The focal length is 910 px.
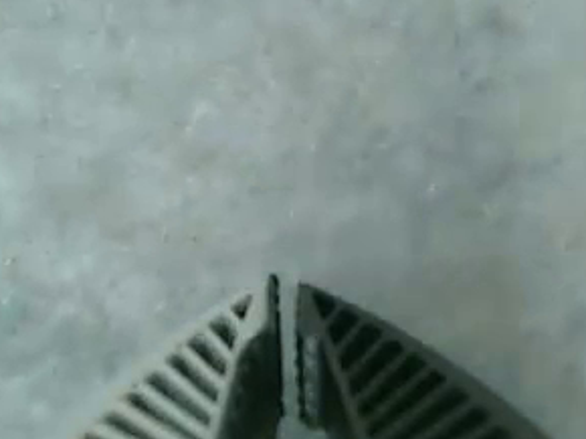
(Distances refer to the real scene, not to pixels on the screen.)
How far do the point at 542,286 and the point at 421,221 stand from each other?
0.092ft

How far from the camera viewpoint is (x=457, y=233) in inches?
7.31

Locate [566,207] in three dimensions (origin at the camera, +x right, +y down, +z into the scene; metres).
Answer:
(0.058, -0.002, 0.191)

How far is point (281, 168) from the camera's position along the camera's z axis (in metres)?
0.19

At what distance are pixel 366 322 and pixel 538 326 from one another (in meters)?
0.07

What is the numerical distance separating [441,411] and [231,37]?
113mm

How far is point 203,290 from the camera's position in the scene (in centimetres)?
17.5

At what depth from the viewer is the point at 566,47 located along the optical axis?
20.4 centimetres

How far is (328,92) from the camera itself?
193mm

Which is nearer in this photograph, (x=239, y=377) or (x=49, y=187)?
(x=239, y=377)

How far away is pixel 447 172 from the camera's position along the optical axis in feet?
0.62

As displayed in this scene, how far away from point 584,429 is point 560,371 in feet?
0.04

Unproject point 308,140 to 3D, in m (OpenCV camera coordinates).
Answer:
(0.003, -0.016, 0.188)

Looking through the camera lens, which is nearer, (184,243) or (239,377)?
(239,377)

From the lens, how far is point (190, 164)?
7.22 inches

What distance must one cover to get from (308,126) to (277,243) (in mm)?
27

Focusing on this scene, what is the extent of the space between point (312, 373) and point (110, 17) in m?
0.10

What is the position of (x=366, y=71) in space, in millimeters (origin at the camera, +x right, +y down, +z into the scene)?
(16, -32, 196)

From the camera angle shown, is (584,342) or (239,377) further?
(584,342)

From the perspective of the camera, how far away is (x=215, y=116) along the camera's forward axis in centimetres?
18.8

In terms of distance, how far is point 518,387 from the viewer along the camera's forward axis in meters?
0.18
